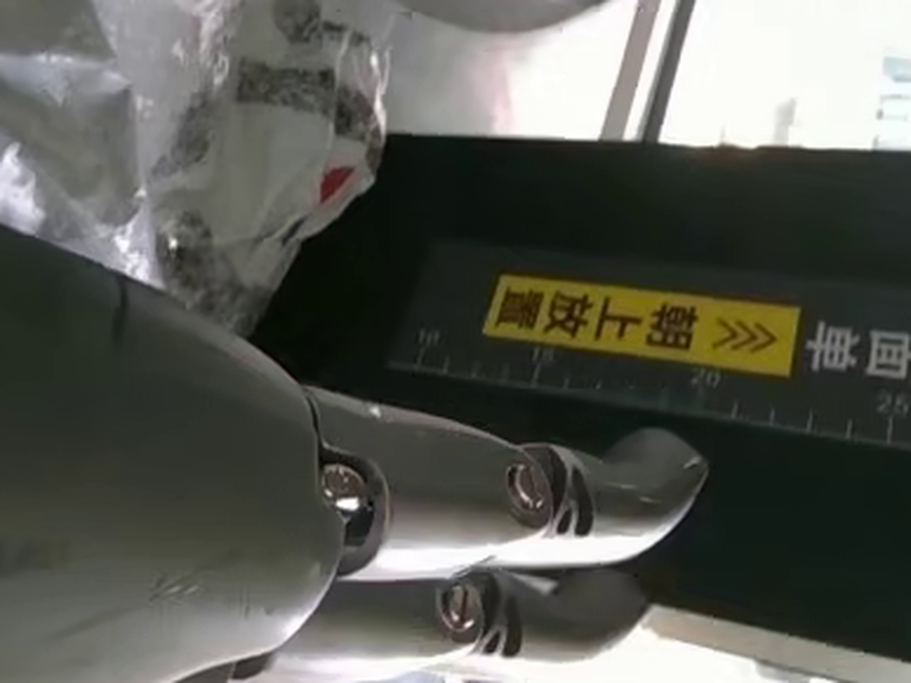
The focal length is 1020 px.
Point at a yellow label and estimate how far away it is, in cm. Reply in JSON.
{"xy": [552, 312], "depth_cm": 30.8}
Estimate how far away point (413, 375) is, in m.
0.310
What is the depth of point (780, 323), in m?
0.282
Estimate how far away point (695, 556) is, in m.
0.255
